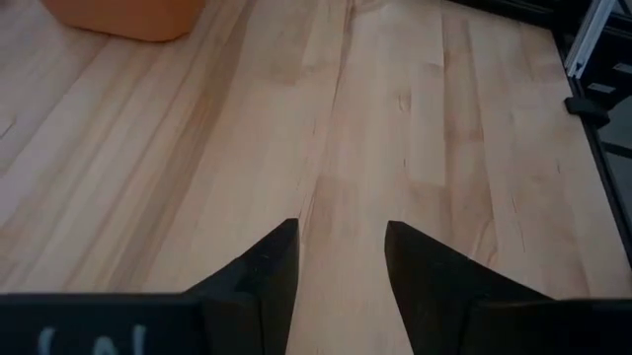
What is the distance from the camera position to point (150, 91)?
32.4 cm

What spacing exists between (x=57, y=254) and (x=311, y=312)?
0.197 m

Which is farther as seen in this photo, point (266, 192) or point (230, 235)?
point (266, 192)

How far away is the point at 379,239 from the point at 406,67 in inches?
9.60

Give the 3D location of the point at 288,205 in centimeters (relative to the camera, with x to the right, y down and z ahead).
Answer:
(-2.7, 2.3, 29.3)

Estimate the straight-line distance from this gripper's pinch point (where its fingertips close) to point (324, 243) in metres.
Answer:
0.176

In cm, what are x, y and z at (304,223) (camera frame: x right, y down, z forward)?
(-1.2, 3.9, 28.7)

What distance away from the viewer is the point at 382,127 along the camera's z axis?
1.178 ft

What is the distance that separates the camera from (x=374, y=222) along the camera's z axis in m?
0.301

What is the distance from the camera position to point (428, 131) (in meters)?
0.369

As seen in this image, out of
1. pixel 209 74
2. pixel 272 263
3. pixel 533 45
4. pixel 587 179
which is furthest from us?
pixel 533 45

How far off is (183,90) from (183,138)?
62mm

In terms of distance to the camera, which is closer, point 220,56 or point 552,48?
point 220,56

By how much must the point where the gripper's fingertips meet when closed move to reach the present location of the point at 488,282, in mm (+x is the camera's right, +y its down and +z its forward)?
(24, 2, -45)

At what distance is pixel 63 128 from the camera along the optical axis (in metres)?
0.287

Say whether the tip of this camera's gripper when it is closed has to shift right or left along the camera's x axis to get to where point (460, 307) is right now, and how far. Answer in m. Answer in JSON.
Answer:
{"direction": "right", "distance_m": 0.018}

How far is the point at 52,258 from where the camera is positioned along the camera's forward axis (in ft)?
0.775

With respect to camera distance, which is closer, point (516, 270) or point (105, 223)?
point (105, 223)

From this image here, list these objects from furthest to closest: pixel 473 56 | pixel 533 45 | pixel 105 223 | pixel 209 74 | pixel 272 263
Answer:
pixel 533 45 → pixel 473 56 → pixel 209 74 → pixel 105 223 → pixel 272 263

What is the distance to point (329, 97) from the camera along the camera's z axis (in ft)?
1.201

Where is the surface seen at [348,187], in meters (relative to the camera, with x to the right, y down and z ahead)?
(0.029, 0.007, 0.313)

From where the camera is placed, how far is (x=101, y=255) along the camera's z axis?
0.243 metres

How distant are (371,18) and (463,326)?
0.475 m

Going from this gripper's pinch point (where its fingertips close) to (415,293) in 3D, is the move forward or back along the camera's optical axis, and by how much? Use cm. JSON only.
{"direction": "back", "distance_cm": 2.6}

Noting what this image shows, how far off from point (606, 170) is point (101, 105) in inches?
22.79

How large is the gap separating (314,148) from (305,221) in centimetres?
8.0

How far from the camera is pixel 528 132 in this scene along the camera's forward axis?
0.402 metres
